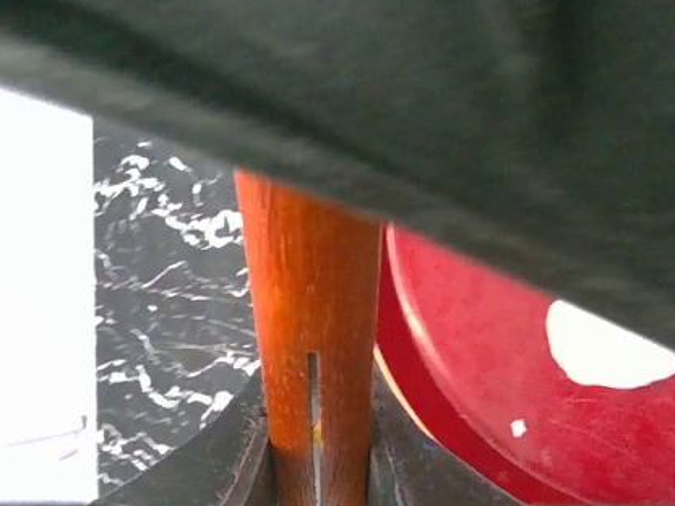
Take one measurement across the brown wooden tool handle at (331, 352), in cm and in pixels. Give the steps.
Actual size: about 1.4 cm
Opposite edges: (261, 362), (372, 347)
Apparent size = sqrt((372 - 261)^2 + (362 - 347)^2) = 112 px
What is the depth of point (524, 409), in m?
0.349
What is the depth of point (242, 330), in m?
0.493
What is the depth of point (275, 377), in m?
0.087
